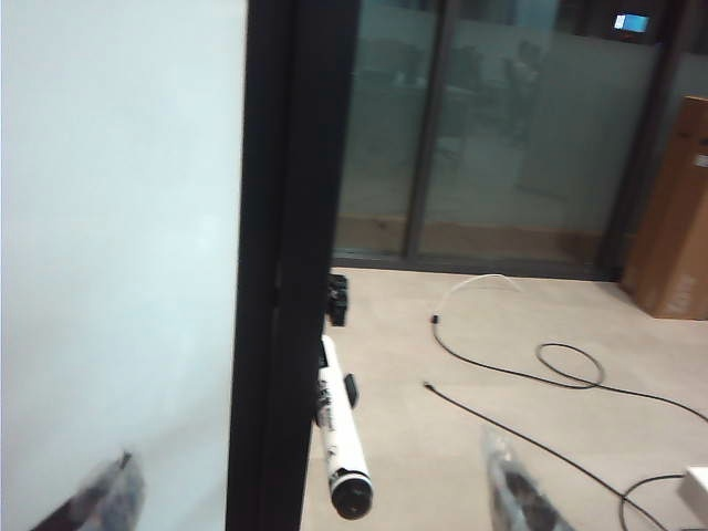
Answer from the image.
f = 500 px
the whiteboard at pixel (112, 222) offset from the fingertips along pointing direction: 10.5 cm
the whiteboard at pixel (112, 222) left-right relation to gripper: Left
